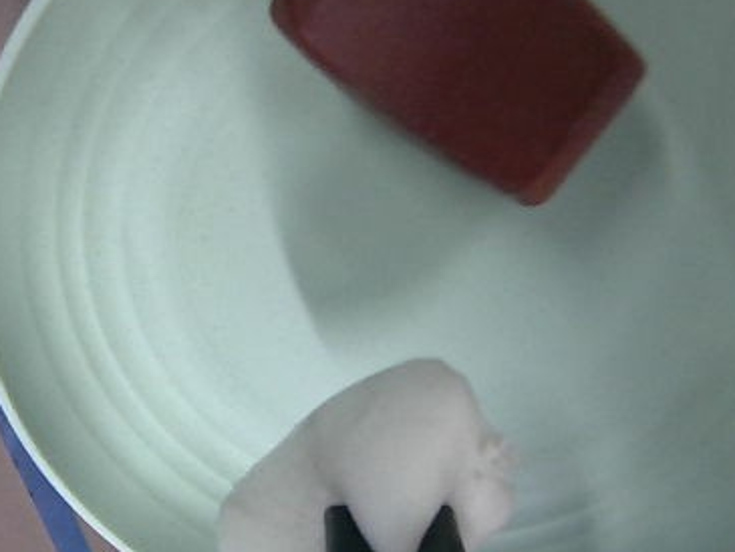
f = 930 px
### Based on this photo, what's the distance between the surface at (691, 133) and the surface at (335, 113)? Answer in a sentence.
The actual distance between the surface at (691, 133) and the surface at (335, 113) is close to 7.4 centimetres.

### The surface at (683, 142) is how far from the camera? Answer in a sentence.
The distance from the camera to the surface at (683, 142) is 19.8 centimetres.

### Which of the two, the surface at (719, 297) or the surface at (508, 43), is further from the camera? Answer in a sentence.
From the camera's viewpoint, the farther of the surface at (719, 297) and the surface at (508, 43) is the surface at (719, 297).

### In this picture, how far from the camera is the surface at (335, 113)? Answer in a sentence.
The z-distance from the camera to the surface at (335, 113) is 19.7 centimetres.

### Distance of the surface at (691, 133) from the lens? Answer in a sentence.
In this image, the depth of the surface at (691, 133) is roughly 19.7 centimetres.

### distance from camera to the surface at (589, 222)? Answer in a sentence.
The estimated depth of the surface at (589, 222) from the camera is 20.8 centimetres.

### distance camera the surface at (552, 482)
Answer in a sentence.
Along the camera's viewing axis, the surface at (552, 482) is 23.9 centimetres out.

